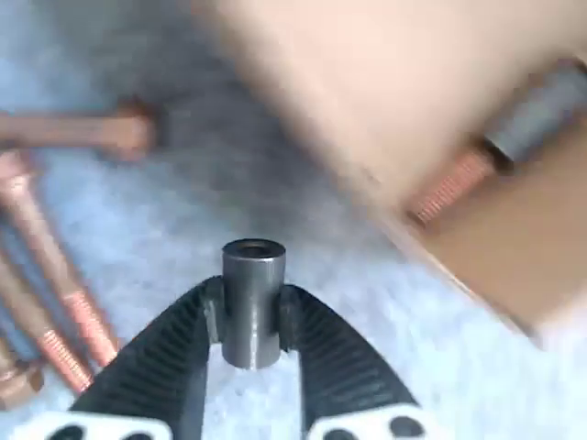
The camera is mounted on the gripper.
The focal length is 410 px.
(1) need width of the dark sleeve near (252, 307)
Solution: 0.6 inches.
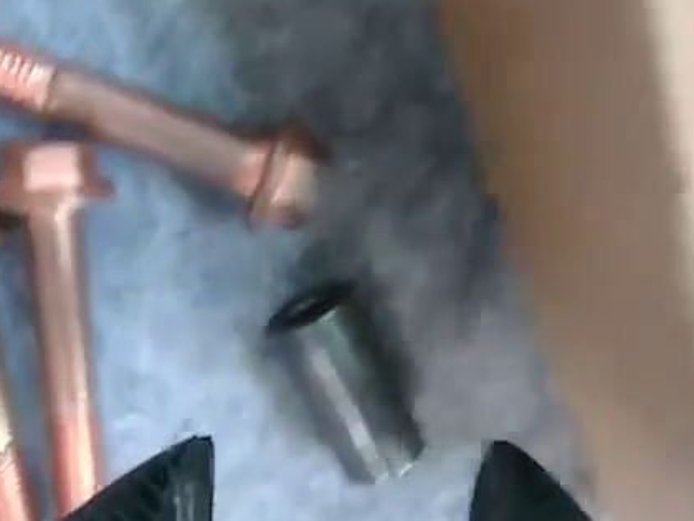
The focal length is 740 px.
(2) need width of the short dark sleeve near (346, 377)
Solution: 0.8 inches.
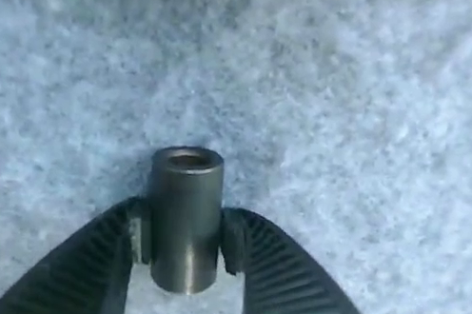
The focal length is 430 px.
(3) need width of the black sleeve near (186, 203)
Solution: 0.7 inches.
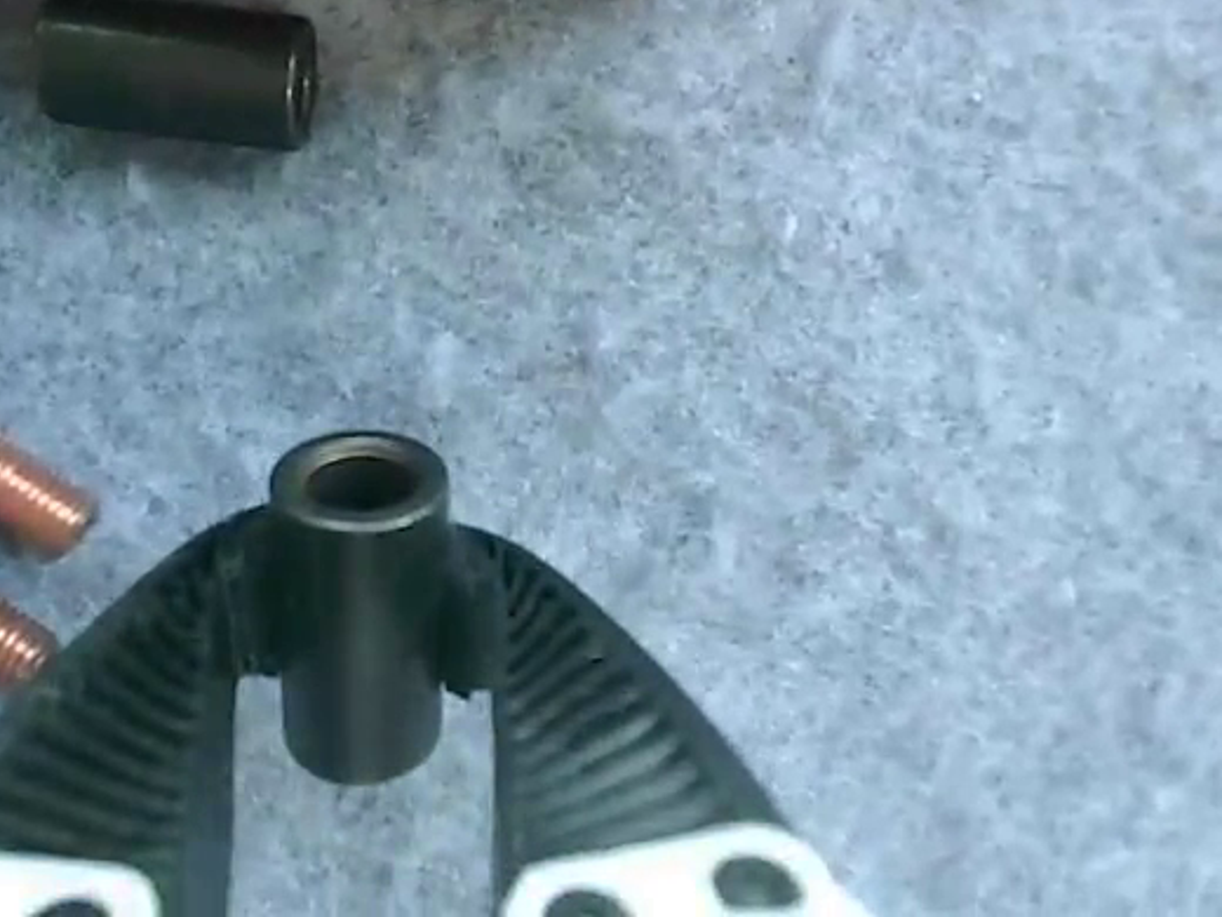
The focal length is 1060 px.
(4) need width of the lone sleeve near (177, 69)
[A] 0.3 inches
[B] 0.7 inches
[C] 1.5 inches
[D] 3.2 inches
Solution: [B] 0.7 inches
